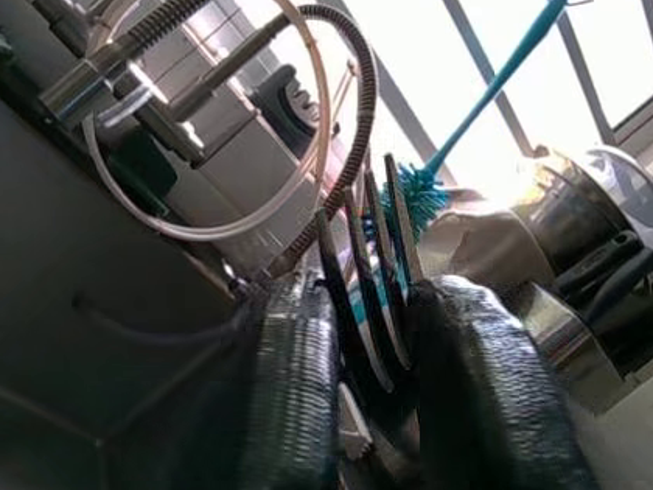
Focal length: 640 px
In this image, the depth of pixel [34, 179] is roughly 19.5 in.
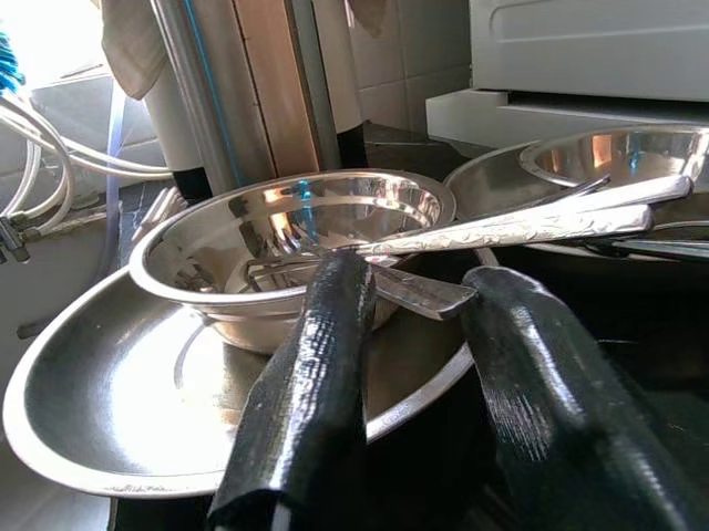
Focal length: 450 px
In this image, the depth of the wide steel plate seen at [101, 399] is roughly 6.7 in.
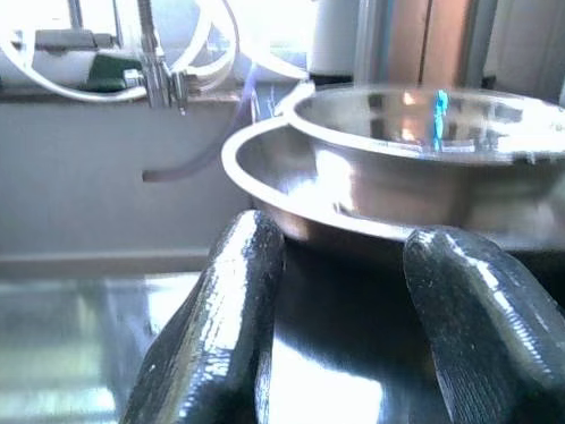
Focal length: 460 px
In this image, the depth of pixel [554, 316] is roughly 2.5 in.
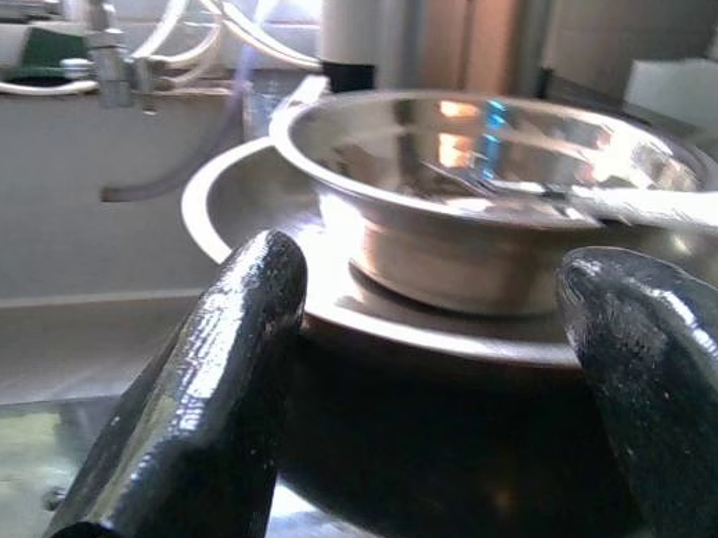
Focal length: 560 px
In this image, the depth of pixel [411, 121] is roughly 9.1 in.
